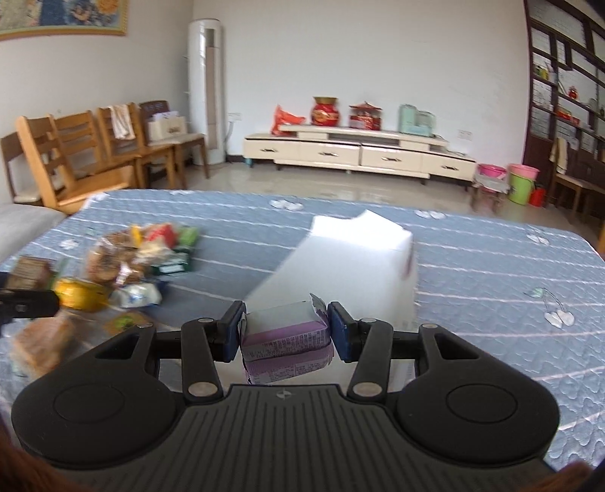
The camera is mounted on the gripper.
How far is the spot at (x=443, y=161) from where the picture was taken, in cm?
227.2 cm
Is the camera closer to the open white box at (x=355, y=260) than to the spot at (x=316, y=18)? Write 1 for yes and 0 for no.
1
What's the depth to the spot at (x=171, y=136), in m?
2.239 m
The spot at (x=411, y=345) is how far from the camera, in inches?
3.3 in
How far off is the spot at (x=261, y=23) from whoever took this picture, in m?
2.329 m
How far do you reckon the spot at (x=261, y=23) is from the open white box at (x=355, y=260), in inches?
119.5 in
